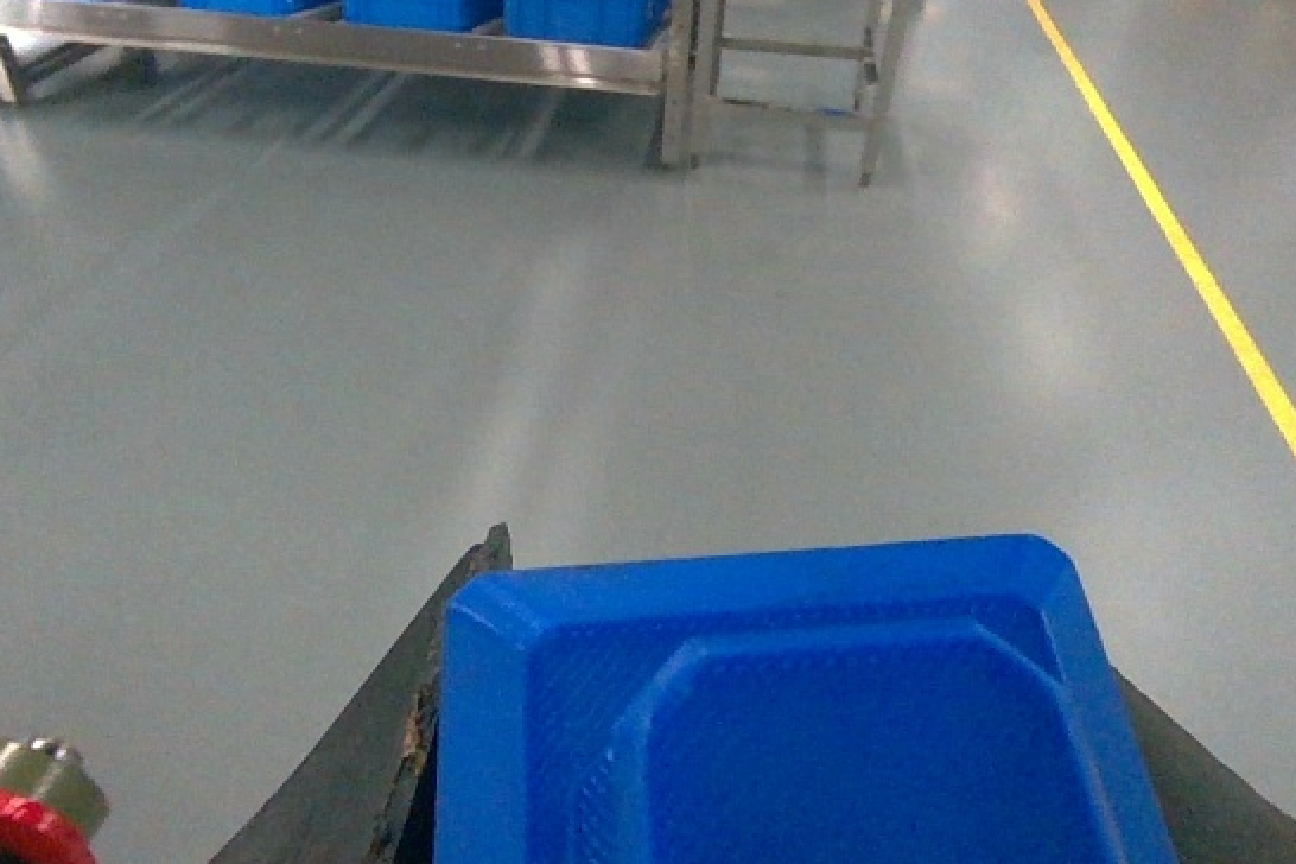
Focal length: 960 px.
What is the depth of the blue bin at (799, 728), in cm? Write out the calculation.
Actual size ≈ 4.7 cm
Edge pixels: (442, 728), (1131, 728)
Size in the image = 1131 − 442 = 689 px
Depth = focal length × actual size / size in the image = 960 × 4.7 / 689 = 6.5 cm
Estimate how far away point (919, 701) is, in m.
0.063
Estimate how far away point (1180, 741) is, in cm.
7.8
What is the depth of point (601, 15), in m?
2.268
